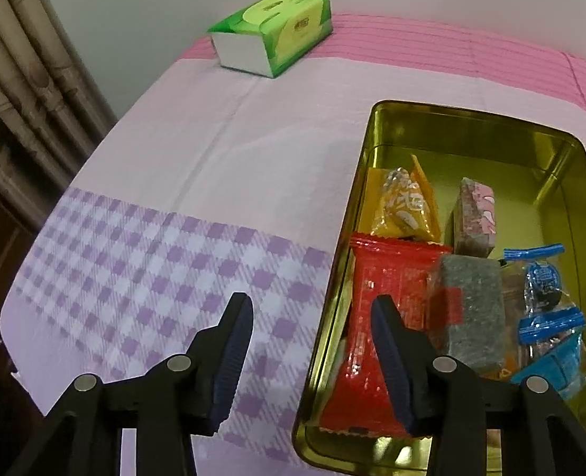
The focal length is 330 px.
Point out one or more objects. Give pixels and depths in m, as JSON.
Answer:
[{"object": "green tissue pack", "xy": [273, 34], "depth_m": 0.300}, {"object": "gold tin", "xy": [467, 128], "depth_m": 0.214}, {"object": "grey bar", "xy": [469, 308], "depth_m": 0.134}, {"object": "red packet", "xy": [382, 282], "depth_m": 0.170}]

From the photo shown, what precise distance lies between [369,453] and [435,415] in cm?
11.8

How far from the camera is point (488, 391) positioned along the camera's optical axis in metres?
0.065

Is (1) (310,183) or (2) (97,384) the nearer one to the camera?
(2) (97,384)

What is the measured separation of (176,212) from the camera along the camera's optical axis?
0.854 ft

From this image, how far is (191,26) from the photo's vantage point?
51.9 cm

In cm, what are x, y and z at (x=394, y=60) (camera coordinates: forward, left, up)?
(32.8, -11.8, 20.7)

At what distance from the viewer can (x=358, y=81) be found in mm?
312

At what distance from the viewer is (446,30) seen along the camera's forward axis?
349 mm

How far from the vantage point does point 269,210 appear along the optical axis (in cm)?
24.3

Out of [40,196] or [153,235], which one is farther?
[40,196]

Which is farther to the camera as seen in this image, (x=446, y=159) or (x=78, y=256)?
(x=78, y=256)

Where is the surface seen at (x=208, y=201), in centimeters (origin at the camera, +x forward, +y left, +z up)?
(26.0, 6.9, 2.9)

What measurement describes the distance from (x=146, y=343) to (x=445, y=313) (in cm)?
19.2

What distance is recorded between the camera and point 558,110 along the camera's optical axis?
249 mm

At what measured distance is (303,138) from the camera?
0.912 feet

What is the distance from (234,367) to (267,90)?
31.0 cm

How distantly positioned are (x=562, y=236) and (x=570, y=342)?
0.115 meters
